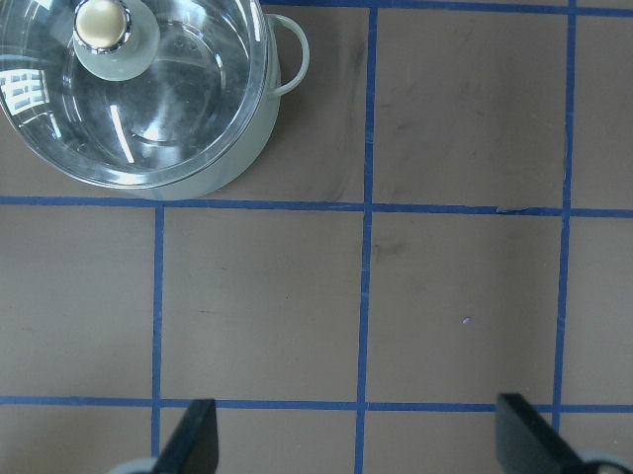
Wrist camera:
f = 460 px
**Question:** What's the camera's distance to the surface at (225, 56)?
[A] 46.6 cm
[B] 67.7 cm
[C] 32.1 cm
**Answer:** [A] 46.6 cm

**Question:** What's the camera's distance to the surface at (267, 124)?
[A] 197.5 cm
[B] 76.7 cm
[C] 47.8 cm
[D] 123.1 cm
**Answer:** [C] 47.8 cm

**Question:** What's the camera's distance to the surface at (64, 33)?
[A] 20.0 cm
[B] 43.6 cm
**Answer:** [B] 43.6 cm

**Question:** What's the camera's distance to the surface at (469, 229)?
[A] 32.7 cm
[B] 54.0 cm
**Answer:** [B] 54.0 cm

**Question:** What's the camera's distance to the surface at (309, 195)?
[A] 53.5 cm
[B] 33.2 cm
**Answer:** [A] 53.5 cm

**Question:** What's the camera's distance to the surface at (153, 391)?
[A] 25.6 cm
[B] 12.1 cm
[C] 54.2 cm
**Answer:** [C] 54.2 cm

